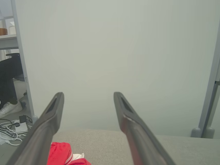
From where the camera sits, does the white partition wall at x=118, y=53 lie nearer than the garment at x=66, y=161? Answer yes or no.
No
Estimate the camera's range to the point at x=4, y=141. Answer in m.
0.850 meters
closer one? the point at x=218, y=125 / the point at x=73, y=151
The point at x=73, y=151
Tell me the distance from the viewpoint to the point at x=147, y=111. Answer in m.
0.717 meters
